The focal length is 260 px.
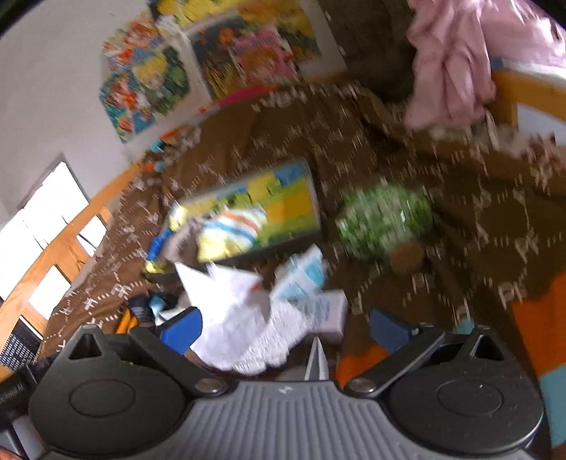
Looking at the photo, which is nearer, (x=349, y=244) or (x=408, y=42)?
(x=349, y=244)

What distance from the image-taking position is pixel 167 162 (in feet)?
2.631

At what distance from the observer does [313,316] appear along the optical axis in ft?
0.949

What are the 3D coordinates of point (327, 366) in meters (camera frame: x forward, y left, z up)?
(0.264, -0.044, -0.132)

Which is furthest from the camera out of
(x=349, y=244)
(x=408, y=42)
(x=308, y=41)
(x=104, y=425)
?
(x=308, y=41)

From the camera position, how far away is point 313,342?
10.79 inches

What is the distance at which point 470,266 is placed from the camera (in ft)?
0.771

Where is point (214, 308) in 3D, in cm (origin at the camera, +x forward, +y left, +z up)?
(30.5, 8.7, -7.5)

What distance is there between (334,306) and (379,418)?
249 mm

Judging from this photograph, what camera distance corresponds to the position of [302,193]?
538mm

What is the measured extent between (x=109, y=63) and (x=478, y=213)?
1.556 metres

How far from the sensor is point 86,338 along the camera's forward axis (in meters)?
0.065

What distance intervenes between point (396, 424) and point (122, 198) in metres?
0.973

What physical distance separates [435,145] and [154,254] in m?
0.572

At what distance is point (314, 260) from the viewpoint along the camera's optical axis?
307 mm

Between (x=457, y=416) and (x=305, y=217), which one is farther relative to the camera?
(x=305, y=217)

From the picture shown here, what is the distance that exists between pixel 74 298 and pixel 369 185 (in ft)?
2.114

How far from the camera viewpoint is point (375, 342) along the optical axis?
246 millimetres

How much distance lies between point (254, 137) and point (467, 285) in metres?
0.620

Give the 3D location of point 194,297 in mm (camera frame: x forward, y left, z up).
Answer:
(296, 111, -62)

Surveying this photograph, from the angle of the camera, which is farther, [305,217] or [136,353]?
[305,217]

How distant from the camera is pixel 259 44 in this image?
2.894 feet

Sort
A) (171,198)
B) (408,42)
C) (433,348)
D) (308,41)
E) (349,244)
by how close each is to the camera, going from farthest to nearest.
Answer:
(308,41), (171,198), (408,42), (349,244), (433,348)
